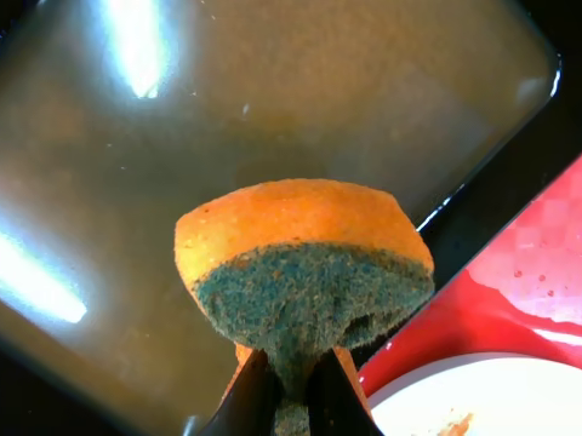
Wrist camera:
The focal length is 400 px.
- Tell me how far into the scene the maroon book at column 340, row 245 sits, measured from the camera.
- I can't see the maroon book here.
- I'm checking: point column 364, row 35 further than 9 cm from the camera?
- Yes.
